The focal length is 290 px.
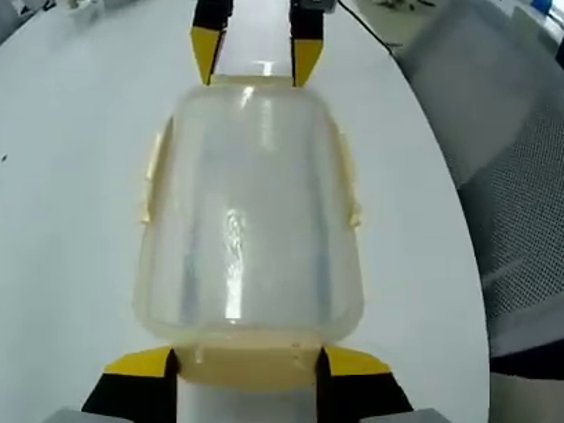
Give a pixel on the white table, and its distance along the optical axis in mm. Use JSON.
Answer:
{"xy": [8, 236], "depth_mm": 225}

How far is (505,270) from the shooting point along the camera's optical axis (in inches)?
8.67

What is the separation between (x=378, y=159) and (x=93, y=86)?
0.414m

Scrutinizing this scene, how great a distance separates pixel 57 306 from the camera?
197 mm

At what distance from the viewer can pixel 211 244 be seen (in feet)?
0.616

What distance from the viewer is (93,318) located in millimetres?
196

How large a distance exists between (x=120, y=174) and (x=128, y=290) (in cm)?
12.5

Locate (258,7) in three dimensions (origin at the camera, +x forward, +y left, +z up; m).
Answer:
(0.467, 0.038, 0.397)

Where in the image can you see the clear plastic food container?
(247,215)

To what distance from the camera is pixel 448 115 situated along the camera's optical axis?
13.00 inches

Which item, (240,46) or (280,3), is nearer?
(240,46)

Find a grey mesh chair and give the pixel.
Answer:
(531,203)

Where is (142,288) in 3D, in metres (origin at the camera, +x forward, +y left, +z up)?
(0.206, 0.109, -0.061)

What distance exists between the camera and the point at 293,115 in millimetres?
232

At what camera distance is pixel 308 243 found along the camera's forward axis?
0.638 feet

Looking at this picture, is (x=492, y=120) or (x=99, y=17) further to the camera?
(x=99, y=17)

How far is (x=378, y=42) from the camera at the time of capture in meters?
0.416

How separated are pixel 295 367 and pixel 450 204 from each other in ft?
0.775

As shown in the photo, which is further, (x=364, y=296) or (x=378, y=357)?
(x=364, y=296)

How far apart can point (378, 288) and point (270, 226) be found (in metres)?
0.103
